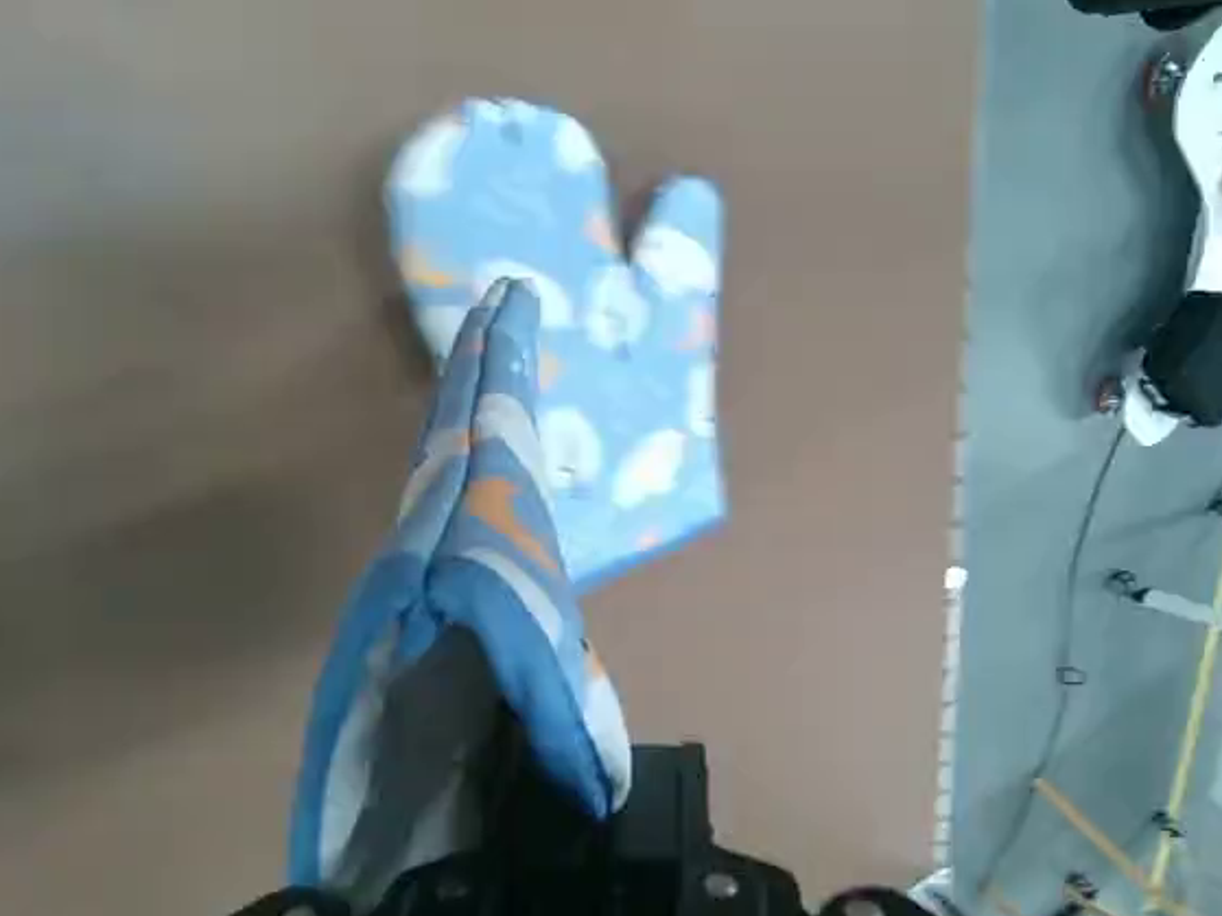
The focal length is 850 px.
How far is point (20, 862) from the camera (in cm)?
41.9
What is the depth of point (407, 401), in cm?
42.7
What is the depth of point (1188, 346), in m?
1.766
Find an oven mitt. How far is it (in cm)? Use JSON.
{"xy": [499, 186], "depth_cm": 38.8}
